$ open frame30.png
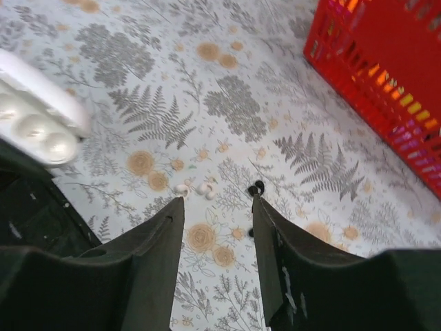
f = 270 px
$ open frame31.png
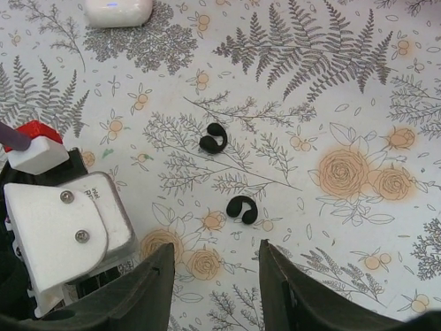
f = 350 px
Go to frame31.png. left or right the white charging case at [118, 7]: left
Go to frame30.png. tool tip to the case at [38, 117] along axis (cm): 3.4
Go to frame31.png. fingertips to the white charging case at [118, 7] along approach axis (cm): 27.0
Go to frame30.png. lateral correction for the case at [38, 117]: left
